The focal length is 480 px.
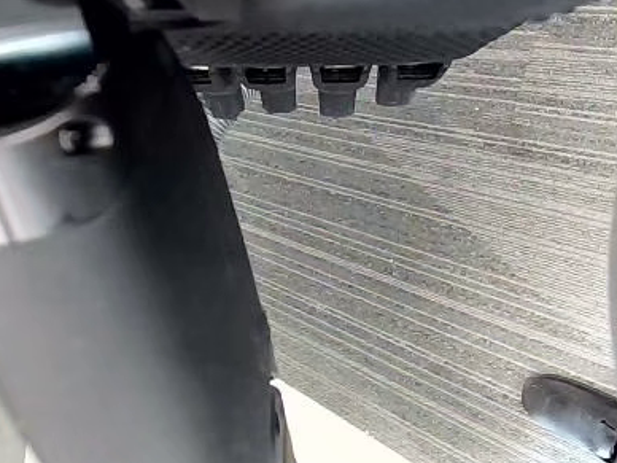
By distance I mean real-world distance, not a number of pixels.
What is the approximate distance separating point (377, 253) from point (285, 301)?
0.208m

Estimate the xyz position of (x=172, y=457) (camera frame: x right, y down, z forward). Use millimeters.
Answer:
(-18, 30, 65)

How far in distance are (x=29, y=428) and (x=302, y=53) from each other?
2.50 inches

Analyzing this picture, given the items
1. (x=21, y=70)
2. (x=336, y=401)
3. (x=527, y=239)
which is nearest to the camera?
(x=21, y=70)

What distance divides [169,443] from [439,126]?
0.694m

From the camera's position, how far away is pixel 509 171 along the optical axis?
651mm

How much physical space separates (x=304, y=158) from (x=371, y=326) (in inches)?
12.04

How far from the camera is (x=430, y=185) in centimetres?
71.5

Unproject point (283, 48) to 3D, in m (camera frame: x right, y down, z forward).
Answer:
(-0.004, -0.028, 0.071)

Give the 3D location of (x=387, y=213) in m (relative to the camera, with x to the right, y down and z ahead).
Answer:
(0.122, -0.028, 0.758)

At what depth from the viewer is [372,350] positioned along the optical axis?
788mm

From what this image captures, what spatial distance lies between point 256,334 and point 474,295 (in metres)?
0.667

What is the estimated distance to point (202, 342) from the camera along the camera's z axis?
0.201 feet

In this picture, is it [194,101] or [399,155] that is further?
[399,155]

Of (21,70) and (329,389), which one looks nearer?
(21,70)

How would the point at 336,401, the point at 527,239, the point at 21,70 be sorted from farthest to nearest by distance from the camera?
1. the point at 336,401
2. the point at 527,239
3. the point at 21,70

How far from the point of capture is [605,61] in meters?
0.578

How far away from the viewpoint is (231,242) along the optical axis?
2.58 inches

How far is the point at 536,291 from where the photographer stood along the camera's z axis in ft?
2.114

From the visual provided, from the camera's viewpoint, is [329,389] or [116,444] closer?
[116,444]

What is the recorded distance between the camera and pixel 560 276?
0.626 m

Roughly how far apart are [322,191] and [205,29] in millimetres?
760

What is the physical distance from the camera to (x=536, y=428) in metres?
0.655
